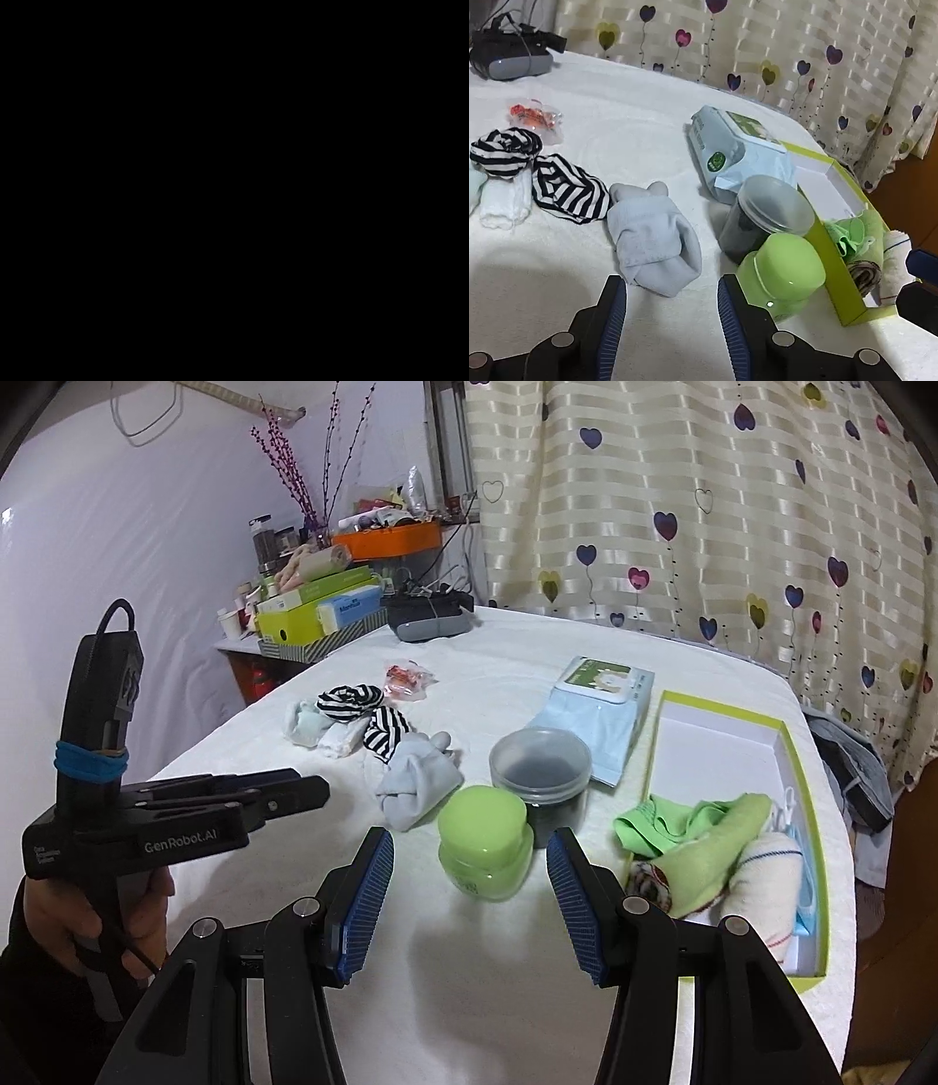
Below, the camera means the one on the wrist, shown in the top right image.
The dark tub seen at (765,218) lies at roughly 22.0 centimetres from the camera.
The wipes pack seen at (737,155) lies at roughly 29.2 centimetres from the camera.
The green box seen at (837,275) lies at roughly 25.6 centimetres from the camera.
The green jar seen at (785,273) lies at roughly 18.0 centimetres from the camera.
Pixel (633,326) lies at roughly 17.1 centimetres from the camera.
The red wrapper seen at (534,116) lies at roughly 26.6 centimetres from the camera.
